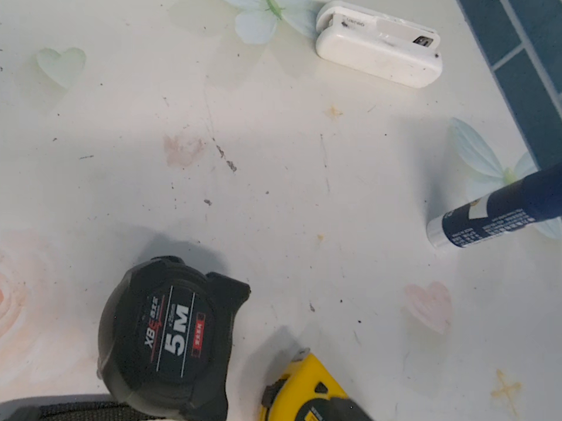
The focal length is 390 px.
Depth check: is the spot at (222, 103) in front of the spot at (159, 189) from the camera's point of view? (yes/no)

No.

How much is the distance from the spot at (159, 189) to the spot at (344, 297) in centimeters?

13.9 cm.

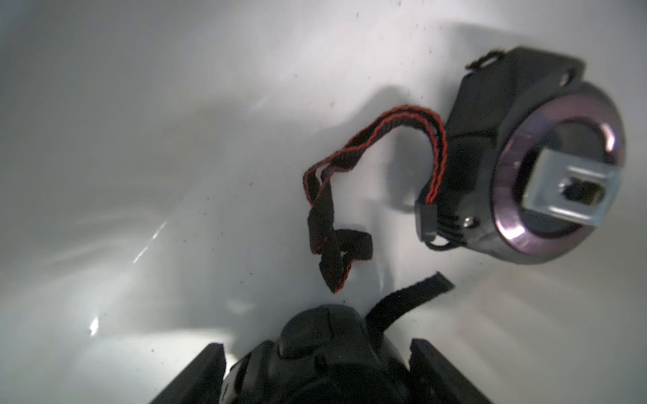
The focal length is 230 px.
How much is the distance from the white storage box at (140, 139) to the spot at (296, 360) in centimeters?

9.6 cm.

